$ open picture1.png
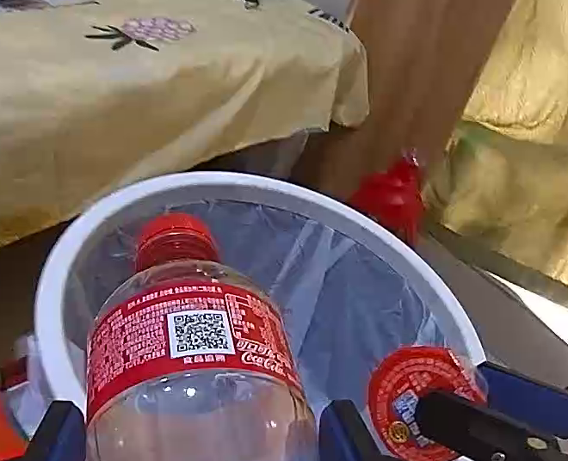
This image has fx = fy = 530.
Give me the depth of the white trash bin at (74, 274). 24.6 centimeters
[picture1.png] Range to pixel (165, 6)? 88.0 centimeters
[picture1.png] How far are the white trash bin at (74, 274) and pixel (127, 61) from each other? 47.6 centimeters
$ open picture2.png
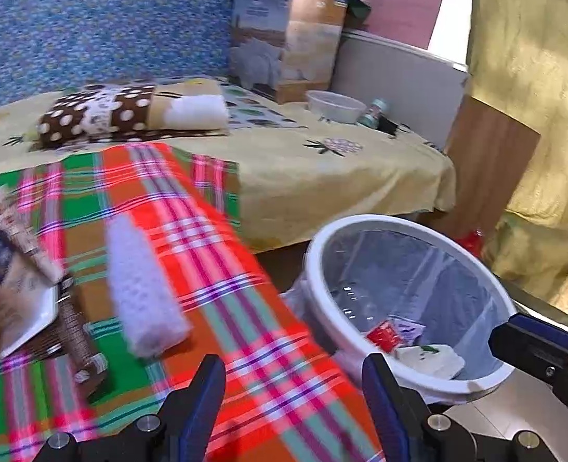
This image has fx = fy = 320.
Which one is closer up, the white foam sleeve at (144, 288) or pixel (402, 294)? the white foam sleeve at (144, 288)
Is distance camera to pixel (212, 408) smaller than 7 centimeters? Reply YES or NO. NO
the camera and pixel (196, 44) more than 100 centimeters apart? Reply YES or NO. YES
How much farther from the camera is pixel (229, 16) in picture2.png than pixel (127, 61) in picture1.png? 59.4 centimeters
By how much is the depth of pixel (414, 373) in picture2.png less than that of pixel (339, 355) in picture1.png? 18.7 centimeters
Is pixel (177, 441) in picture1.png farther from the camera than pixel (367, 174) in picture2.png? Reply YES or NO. NO
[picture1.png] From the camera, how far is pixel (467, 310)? 113.7 centimeters
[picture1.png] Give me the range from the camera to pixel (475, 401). 17.3 centimeters
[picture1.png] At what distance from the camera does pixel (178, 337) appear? 11.5 centimeters
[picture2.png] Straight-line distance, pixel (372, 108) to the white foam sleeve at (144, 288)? 116.8 centimeters
